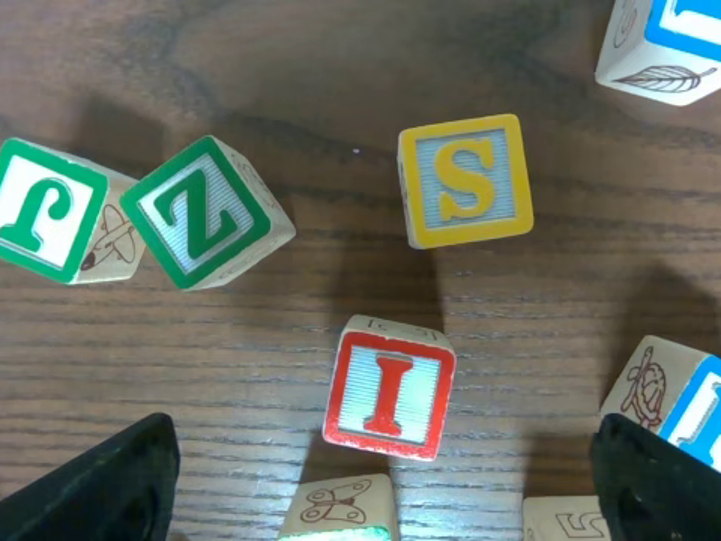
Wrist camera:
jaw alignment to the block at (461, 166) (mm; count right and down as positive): 21, -42
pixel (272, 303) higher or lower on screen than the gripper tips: higher
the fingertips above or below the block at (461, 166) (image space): below
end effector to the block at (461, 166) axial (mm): 50
